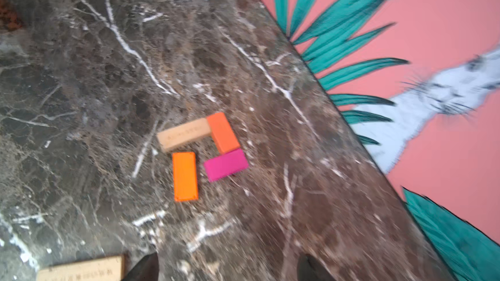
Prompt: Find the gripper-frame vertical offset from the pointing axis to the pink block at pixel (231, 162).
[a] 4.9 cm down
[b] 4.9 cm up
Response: a

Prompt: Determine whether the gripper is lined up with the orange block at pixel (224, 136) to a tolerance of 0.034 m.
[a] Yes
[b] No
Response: a

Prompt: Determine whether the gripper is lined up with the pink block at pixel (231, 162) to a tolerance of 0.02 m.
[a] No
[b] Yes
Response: a

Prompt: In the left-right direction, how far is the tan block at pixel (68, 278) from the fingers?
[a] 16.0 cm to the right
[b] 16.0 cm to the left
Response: b

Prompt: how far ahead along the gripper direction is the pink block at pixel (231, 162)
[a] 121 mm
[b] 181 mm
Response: b

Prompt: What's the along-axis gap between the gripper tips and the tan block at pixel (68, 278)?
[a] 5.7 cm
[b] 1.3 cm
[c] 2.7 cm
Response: a

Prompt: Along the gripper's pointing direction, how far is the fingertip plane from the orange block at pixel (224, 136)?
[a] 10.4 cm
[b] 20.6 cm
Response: b

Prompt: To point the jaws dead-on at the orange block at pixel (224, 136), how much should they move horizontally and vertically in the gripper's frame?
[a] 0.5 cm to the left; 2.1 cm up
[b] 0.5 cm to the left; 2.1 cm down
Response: b

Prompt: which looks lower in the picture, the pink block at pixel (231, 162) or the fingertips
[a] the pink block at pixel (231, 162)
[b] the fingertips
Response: b

